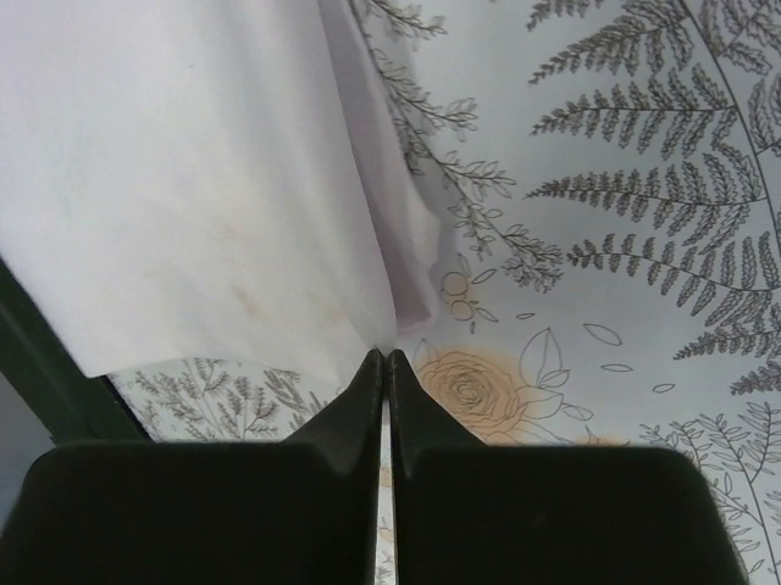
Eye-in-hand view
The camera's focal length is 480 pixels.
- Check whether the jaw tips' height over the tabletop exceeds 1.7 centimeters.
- yes
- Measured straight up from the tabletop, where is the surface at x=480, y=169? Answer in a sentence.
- Measured up from the tabletop, the surface at x=480, y=169 is at 0 centimeters.
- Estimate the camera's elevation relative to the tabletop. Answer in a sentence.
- The camera is 14 centimeters above the tabletop.
